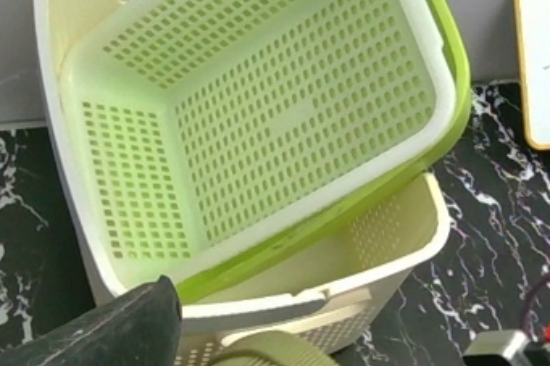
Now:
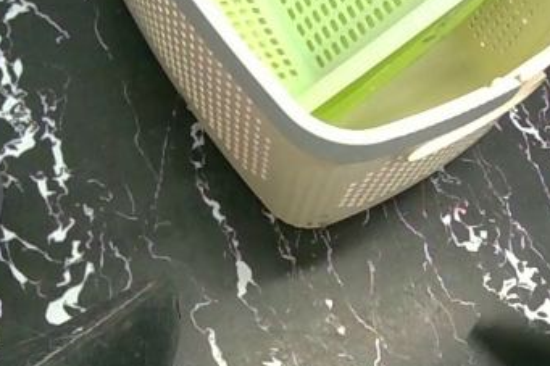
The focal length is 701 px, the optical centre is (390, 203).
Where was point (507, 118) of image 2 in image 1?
[427, 303]
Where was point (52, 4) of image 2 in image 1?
[37, 197]
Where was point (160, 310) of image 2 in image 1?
on the gripper
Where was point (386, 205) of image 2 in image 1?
out of view
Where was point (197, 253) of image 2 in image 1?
out of view
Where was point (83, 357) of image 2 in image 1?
on the gripper
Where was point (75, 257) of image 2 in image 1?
out of view
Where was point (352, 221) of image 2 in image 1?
out of view
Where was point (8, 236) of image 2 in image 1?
out of view
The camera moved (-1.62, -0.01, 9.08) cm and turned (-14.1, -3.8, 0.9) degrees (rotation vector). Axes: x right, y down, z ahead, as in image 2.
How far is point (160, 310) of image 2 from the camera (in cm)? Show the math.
In image 1: it moves with the camera, so can't triangulate
Depth by eye ≈ 13.7 cm
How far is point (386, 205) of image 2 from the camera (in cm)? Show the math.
In image 1: out of view, so can't triangulate
Depth by eye ≈ 58.4 cm
